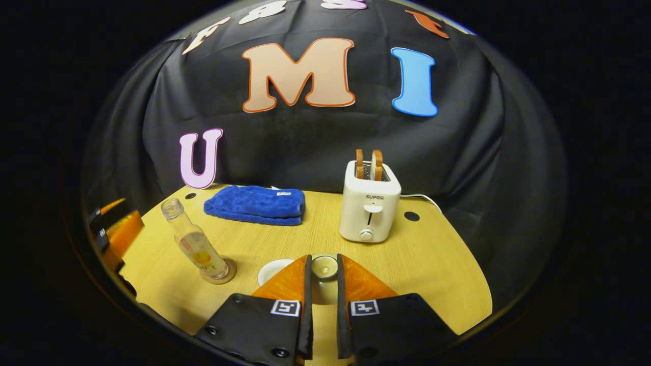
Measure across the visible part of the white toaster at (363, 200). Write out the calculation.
Actual size ~ 11.8 cm
Endpoints: (342, 199), (397, 204)
Size in the image = sqrt((397 - 342)**2 + (204 - 199)**2) = 55 px
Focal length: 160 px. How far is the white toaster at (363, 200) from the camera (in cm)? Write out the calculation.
Depth = focal length * actual size / size in the image = 160 * 11.8 / 55 = 34.3 cm
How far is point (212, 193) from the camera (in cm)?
58.7
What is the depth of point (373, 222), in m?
0.344
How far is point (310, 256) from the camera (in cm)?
13.1
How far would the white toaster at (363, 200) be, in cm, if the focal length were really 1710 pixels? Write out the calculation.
Depth = focal length * actual size / size in the image = 1710 * 11.8 / 55 = 366.9 cm
